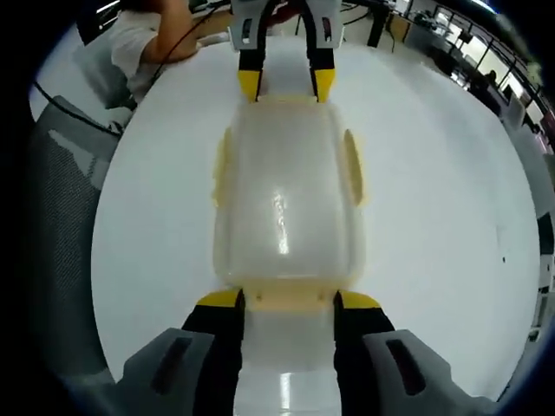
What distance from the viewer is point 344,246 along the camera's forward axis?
0.130 m

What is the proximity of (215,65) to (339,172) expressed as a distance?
0.922 feet

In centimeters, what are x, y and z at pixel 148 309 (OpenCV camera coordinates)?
(-12.3, 9.0, 11.5)

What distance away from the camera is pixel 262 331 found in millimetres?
114

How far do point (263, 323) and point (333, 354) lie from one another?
0.062 meters

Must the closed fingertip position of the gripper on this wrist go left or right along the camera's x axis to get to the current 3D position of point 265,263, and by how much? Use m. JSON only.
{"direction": "left", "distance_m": 0.024}

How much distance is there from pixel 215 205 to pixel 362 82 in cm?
25.8

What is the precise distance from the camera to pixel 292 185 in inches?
5.75

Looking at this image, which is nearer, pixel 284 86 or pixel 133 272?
pixel 133 272

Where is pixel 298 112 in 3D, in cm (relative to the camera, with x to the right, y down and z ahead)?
(1.5, -10.1, 17.0)

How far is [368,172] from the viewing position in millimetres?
154

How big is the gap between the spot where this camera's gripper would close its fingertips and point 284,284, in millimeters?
14

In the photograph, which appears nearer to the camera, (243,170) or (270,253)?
(270,253)

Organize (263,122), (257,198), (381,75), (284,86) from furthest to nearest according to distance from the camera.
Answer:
1. (381,75)
2. (284,86)
3. (263,122)
4. (257,198)

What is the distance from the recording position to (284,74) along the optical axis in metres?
0.205

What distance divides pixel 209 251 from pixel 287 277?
2.49 inches

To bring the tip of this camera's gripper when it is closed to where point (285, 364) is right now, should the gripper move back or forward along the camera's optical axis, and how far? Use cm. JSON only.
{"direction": "back", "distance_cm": 2.3}

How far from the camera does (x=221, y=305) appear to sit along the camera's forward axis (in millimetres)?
81

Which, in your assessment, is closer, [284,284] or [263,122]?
[284,284]

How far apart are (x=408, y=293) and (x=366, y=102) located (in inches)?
8.63

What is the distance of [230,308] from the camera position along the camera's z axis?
0.260 ft

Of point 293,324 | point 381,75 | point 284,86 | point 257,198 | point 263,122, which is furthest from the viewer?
point 381,75

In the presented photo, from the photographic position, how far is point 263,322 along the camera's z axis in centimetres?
11.6

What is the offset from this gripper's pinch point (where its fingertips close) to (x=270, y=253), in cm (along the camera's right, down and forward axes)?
(-2.1, -2.4, 0.2)

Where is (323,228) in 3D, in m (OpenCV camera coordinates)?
(0.029, 0.013, 0.133)

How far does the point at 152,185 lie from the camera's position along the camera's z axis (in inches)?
5.98

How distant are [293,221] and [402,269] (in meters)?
0.103
